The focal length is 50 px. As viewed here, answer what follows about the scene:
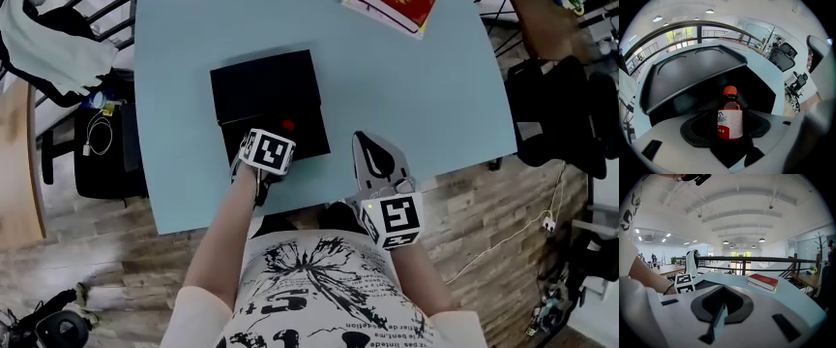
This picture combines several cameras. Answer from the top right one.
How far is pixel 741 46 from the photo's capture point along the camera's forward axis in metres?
0.393

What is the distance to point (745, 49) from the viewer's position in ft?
1.306
